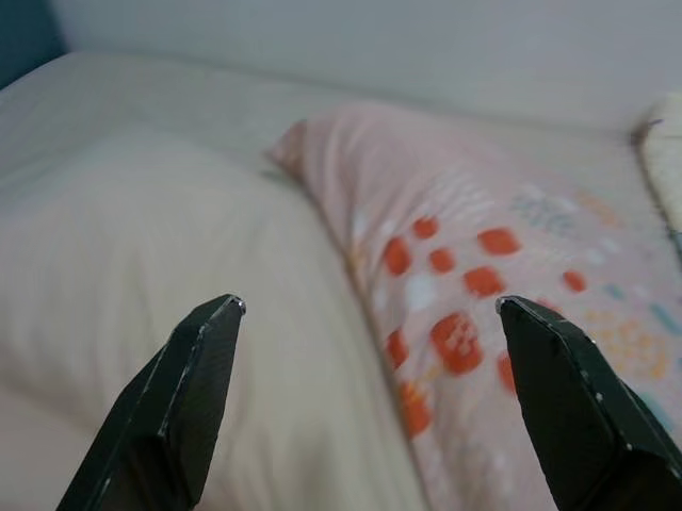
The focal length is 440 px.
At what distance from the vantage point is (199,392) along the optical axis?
8.1 centimetres

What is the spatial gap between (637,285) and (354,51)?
0.702 meters

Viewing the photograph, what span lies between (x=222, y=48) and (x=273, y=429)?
84.4 centimetres

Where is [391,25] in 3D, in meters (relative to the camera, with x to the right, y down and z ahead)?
(0.088, -0.433, 0.813)

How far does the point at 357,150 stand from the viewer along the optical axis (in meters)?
0.461

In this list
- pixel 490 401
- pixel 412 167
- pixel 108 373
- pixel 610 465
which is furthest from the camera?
pixel 412 167

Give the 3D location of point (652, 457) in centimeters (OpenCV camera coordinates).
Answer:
(4.5, 3.0, 6.3)

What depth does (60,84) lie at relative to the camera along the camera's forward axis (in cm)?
87.0

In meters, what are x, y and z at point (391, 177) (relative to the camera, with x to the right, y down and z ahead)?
(0.045, -0.074, 0.415)

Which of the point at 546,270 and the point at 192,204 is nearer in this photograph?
the point at 546,270

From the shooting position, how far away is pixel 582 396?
75 millimetres

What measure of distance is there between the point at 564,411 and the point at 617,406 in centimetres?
1.2

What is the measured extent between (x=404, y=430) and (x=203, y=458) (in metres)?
0.254

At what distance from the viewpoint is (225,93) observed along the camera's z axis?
0.866 meters

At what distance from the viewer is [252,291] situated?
0.368 m

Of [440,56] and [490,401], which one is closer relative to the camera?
[490,401]

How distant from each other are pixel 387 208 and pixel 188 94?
2.101 ft

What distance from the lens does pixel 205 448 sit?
0.274ft

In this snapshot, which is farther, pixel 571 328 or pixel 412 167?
pixel 412 167

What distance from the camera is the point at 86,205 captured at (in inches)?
16.21

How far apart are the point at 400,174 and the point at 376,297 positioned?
0.413 ft

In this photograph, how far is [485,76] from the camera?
84.7cm

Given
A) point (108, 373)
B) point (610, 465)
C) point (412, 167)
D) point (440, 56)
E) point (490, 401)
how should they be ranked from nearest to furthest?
point (610, 465)
point (490, 401)
point (108, 373)
point (412, 167)
point (440, 56)
